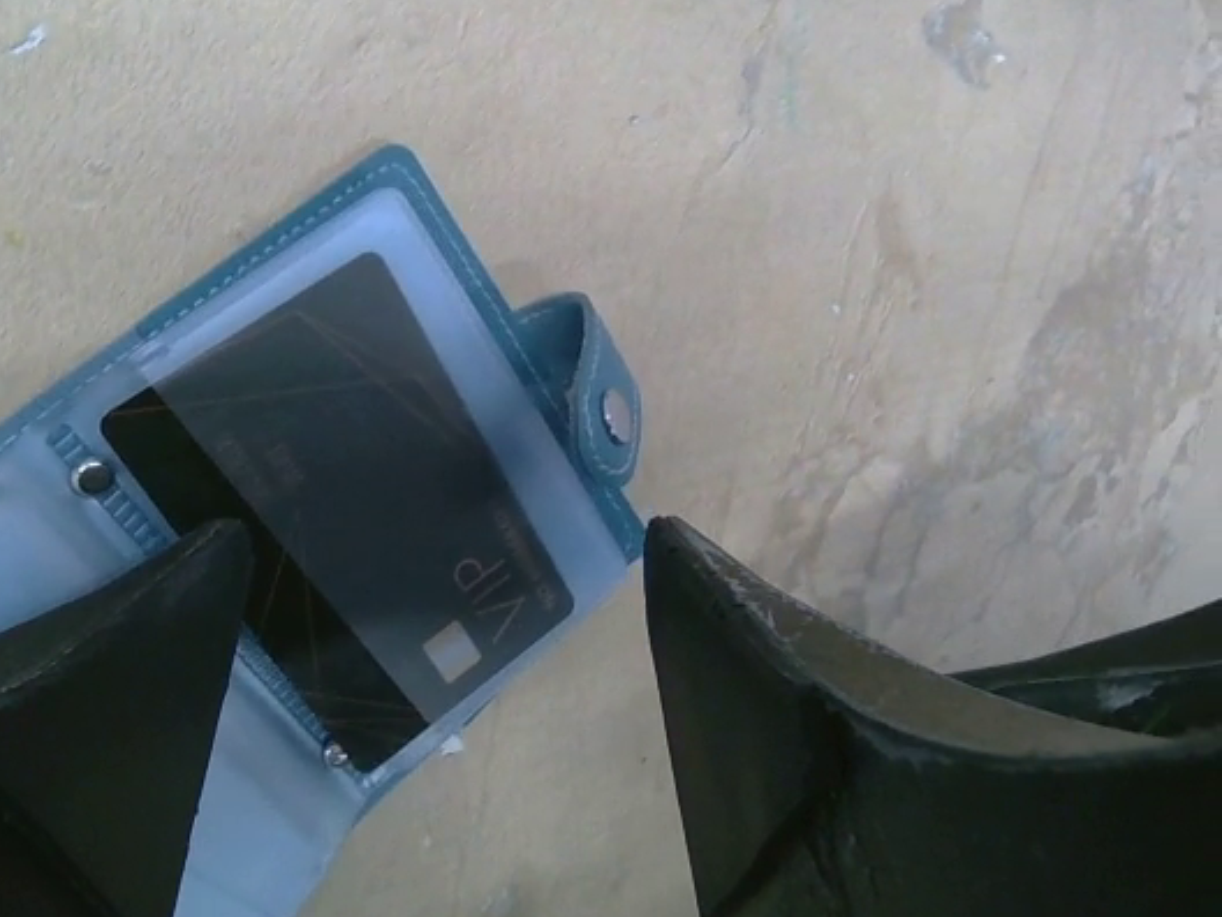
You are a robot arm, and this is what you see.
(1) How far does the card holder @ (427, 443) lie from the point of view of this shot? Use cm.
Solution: Approximately 16.4 centimetres
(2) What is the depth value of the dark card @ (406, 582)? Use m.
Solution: Approximately 0.166 metres
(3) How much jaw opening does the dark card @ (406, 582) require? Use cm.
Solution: Approximately 4.7 centimetres
